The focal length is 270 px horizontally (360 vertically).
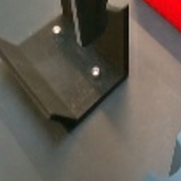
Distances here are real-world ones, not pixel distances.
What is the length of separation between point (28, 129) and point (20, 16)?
147mm

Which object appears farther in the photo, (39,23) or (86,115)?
(39,23)

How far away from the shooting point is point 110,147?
27.9 cm

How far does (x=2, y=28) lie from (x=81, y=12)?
26.2cm

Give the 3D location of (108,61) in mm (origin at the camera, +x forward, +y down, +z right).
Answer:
(331, -25, 22)

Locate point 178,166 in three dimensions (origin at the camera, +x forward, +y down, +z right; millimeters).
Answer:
(162, 35, 55)

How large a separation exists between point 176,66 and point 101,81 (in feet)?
0.306

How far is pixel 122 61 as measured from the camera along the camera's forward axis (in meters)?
0.310

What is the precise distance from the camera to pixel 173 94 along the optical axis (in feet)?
1.002

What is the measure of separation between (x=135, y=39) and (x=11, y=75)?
0.511 ft

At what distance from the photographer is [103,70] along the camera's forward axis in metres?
0.325

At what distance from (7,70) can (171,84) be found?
0.196 metres

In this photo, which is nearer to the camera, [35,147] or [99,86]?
[35,147]

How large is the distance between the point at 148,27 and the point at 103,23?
0.218 m

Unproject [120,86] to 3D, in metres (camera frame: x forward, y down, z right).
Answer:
(0.320, -0.004, 0.036)

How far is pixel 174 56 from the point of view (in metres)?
0.336

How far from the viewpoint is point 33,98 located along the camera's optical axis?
27.5 centimetres

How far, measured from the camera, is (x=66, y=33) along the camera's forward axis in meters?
0.362

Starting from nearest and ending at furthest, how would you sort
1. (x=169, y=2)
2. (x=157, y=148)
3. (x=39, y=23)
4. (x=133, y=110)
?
(x=157, y=148)
(x=133, y=110)
(x=169, y=2)
(x=39, y=23)

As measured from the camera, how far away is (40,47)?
353 millimetres

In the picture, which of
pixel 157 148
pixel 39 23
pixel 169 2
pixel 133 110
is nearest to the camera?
pixel 157 148

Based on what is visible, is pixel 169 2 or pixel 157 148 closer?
pixel 157 148

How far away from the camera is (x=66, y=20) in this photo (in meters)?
0.376
